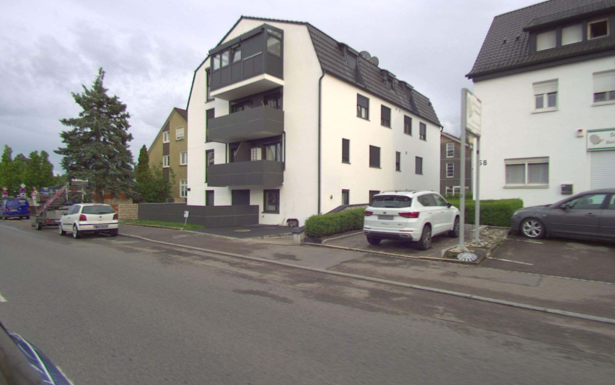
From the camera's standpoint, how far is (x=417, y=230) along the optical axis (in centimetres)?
882

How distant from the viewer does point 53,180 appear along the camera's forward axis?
176ft

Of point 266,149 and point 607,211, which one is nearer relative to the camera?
point 607,211

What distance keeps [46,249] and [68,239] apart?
344cm

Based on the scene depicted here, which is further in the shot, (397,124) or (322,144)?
(397,124)

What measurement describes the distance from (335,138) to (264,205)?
575 cm

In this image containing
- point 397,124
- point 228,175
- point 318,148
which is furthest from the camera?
point 397,124

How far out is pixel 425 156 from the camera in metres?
28.2

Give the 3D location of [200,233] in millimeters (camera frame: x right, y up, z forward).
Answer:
(-4851, -1816, 15198)

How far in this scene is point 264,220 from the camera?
65.1 feet

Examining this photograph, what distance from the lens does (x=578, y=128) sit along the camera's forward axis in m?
14.1

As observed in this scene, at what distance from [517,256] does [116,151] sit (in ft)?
96.9

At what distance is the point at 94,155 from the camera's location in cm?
2671

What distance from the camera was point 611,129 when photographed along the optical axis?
1347 centimetres

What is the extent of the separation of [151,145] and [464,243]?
3758 cm

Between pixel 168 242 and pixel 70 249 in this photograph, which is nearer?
pixel 70 249

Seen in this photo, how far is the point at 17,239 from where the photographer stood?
587 inches

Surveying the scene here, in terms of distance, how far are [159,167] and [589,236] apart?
110 ft

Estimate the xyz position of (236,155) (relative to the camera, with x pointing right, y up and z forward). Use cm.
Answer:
(-417, 210, 1958)

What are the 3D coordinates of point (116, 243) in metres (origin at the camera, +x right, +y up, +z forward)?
(-7.27, -1.90, 12.75)

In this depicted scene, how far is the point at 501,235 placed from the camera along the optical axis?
33.0 ft

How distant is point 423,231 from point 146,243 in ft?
33.1

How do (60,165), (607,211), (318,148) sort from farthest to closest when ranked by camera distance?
(60,165) → (318,148) → (607,211)
